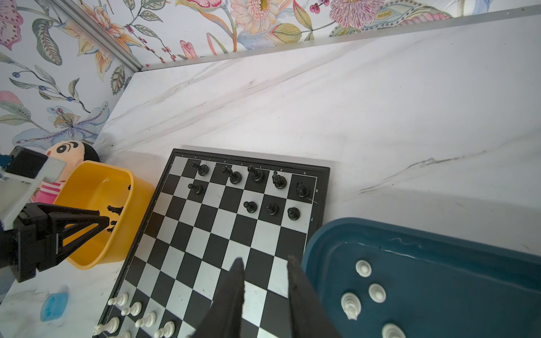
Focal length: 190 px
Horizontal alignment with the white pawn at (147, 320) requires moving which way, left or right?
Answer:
Left
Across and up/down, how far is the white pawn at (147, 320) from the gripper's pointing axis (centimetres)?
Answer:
Left: 16.1 cm and down: 22.3 cm
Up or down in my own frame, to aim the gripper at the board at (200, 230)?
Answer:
Down
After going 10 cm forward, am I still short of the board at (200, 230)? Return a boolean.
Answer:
True
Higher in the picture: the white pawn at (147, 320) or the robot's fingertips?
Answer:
The robot's fingertips
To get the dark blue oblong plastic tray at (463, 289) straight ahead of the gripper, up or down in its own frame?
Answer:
Down
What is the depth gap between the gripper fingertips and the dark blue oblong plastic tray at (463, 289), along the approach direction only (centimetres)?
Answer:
4.7 cm
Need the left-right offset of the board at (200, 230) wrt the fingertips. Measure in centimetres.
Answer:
Left: 9.7 cm
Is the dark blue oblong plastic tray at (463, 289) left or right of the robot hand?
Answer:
Right
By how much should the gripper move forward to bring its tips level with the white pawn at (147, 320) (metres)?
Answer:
0.083 m
